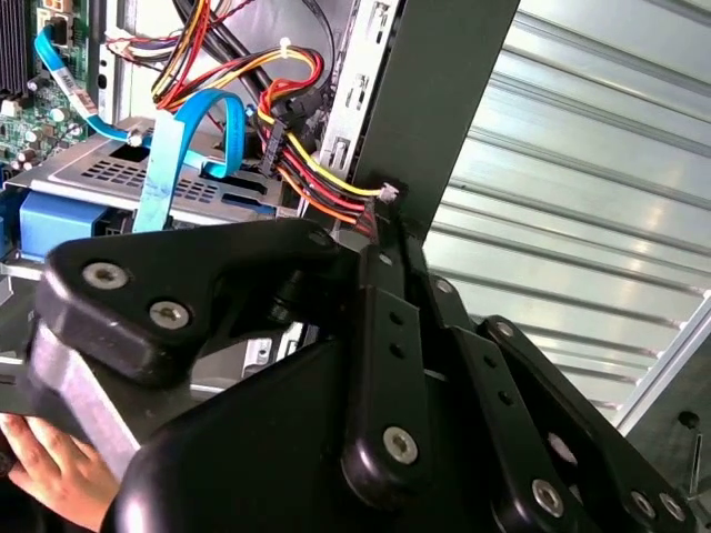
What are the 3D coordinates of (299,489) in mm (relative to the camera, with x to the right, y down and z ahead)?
(-7, 30, 59)

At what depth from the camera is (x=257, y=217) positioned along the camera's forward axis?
21.4 cm

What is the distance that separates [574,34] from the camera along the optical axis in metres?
0.32

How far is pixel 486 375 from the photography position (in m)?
0.09

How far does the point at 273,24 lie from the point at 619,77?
0.26 m

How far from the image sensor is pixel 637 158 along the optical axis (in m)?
0.37

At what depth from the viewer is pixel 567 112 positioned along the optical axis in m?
0.34

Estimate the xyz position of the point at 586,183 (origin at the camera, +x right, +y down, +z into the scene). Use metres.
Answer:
(0.199, -0.069, 0.374)

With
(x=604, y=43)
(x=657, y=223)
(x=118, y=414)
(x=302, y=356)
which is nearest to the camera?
(x=118, y=414)

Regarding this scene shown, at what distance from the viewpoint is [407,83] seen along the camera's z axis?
152 mm

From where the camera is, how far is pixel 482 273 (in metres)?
0.41

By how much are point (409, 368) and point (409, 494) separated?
0.03m

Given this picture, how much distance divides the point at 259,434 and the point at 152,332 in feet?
0.07

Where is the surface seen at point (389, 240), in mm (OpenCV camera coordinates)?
(11, -7, 136)

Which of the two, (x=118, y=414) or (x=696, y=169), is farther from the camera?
(x=696, y=169)

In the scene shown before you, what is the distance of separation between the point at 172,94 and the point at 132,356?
0.22 m

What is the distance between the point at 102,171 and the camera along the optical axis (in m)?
0.21

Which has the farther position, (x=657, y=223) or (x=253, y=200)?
(x=657, y=223)

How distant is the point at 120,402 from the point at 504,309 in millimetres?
409

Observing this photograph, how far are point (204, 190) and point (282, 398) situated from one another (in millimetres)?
177

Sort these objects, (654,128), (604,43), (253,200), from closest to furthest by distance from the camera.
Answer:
1. (253,200)
2. (604,43)
3. (654,128)

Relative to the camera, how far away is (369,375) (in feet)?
0.25

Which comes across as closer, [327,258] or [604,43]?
[327,258]
